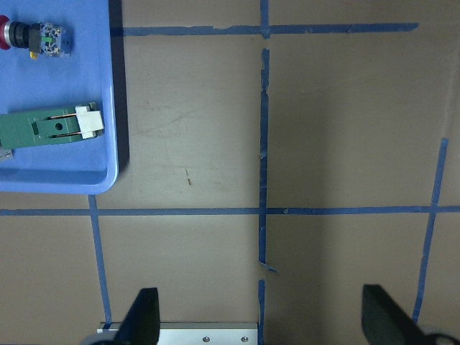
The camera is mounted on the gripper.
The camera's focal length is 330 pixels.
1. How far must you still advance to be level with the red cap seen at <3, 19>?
About 249 millimeters.
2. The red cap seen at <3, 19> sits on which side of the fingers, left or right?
Left.
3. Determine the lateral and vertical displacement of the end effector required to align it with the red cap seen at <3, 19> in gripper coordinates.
Left: 280 millimeters, then up: 213 millimeters.
